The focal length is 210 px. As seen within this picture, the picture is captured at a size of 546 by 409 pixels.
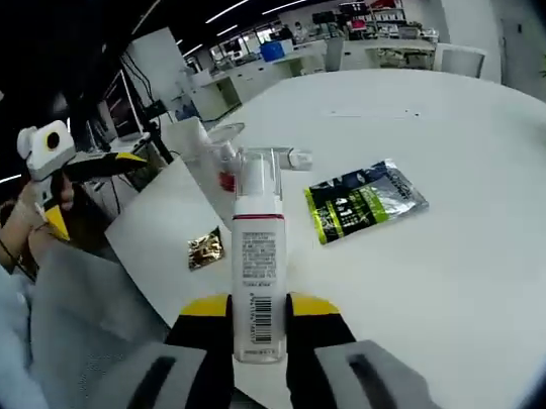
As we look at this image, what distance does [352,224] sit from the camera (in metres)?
0.254

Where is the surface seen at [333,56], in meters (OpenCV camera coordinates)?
(0.591, -1.400, 1.603)

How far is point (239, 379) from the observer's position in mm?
160

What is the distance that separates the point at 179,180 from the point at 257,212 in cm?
49.6

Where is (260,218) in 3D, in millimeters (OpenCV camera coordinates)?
(-6, 7, 108)

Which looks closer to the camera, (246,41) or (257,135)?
(257,135)

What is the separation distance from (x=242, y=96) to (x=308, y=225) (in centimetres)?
308.6

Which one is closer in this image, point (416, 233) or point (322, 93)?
point (416, 233)

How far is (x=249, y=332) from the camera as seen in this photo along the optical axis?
0.093 m

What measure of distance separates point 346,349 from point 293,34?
5.982m

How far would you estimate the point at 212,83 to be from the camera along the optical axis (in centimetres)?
320.3

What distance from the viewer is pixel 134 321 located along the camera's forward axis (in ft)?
0.827

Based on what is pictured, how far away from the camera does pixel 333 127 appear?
0.457 meters

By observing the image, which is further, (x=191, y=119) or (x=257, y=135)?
(x=257, y=135)

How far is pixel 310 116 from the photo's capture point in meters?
0.545

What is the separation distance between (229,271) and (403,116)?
0.488m

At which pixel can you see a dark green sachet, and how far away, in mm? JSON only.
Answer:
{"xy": [363, 201], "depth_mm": 272}

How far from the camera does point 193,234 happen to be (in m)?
0.349

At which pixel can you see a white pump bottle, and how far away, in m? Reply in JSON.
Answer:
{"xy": [256, 251], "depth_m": 0.103}
